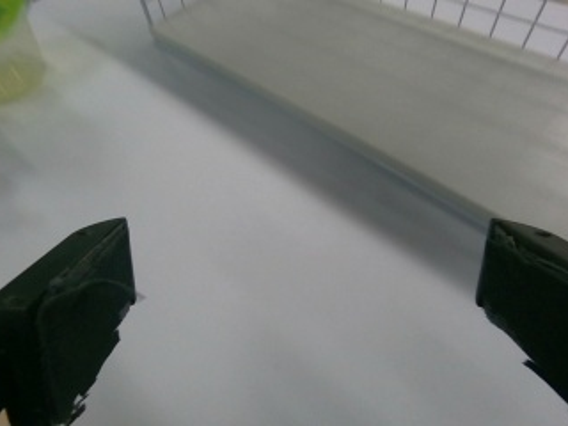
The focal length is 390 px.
Along the viewing direction, how far away is the spot at x=183, y=339? 20.6 cm
How far does the camera sit from the spot at x=94, y=80? 34.1 cm
How far from the camera would you say the spot at x=126, y=165 is? 28.0 cm
Quick one: the spot at x=382, y=93 nearer the lens than the spot at x=380, y=370? (Y/N) N
What is the distance between the camera and the spot at x=375, y=364? 19.2 cm
In this picture, how far from the camera is the spot at x=350, y=297? 21.2 cm
